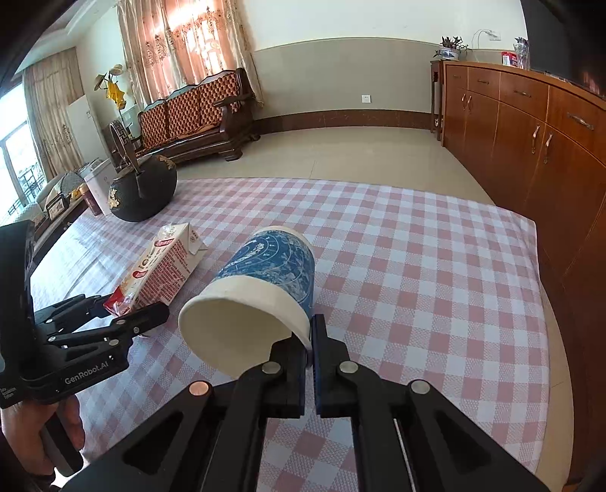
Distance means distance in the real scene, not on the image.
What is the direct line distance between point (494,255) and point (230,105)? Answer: My estimate is 84.6 in.
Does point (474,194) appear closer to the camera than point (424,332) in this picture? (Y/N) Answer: N.
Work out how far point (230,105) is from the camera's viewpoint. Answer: The depth is 63.7 in.
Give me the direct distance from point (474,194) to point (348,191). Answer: Somewhere around 46.6 in.
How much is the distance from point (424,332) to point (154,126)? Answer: ~127.4 in
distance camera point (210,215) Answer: 11.7 in.
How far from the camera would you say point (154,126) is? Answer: Around 81.2 in.
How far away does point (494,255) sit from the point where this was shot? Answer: 6.7 in.
